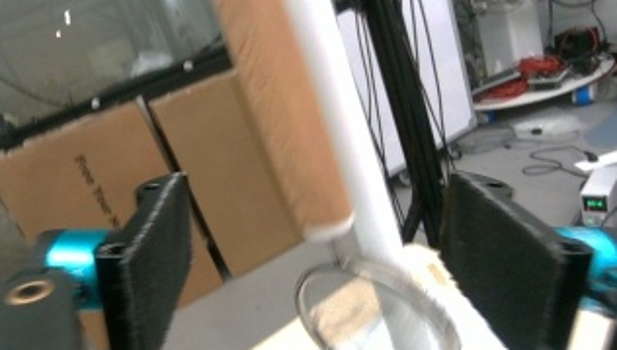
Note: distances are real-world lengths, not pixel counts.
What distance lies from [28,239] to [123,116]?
24.64 inches

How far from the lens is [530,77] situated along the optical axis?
2.689 meters

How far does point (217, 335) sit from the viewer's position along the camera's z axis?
5.777ft

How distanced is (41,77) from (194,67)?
1.496 meters

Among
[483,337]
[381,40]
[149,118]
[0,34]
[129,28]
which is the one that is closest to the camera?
[483,337]

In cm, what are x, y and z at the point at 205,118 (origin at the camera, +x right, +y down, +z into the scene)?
(-45.3, -24.9, 184.3)

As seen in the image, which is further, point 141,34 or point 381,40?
point 141,34

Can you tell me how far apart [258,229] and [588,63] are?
7.246 feet

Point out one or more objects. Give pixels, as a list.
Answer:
- strainer (377, 327)

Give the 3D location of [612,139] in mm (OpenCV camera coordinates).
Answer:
(1418, -164, 2111)

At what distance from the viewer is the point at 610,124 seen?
2267 mm

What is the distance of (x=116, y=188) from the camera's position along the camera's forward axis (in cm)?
172.3

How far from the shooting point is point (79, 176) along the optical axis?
1651mm

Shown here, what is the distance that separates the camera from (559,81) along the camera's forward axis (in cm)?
259.9

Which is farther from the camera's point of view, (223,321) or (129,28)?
(129,28)

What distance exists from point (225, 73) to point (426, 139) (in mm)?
994

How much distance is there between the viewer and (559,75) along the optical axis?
2.590 m

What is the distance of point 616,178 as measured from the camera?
1.547m
